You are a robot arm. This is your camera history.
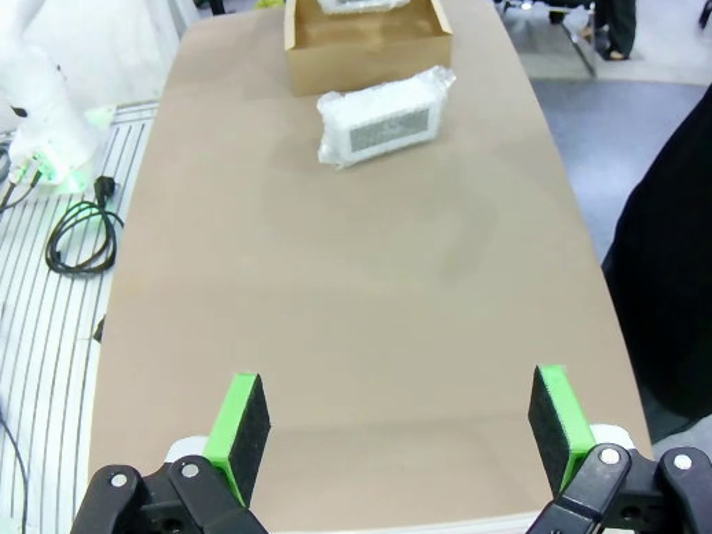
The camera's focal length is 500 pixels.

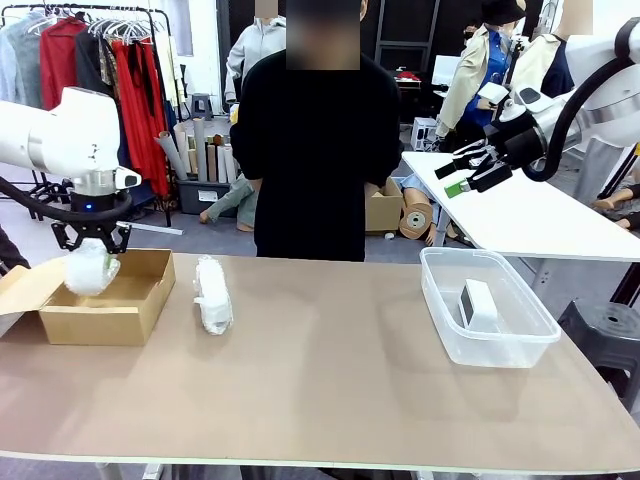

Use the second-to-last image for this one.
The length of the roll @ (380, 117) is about 159 mm.
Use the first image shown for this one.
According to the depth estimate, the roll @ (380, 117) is 604 mm from the camera.
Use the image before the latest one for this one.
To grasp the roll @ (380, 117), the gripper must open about 88 mm.
